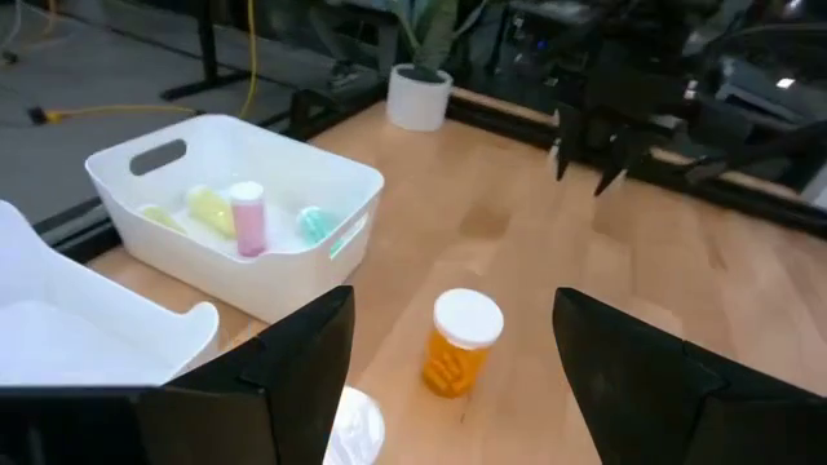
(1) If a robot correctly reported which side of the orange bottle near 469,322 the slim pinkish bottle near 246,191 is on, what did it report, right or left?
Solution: Left.
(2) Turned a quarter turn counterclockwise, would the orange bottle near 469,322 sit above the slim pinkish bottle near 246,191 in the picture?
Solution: Yes.
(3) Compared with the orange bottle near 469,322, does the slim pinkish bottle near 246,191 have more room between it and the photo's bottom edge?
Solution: Yes.
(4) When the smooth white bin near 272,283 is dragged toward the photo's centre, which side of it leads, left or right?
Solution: Right.
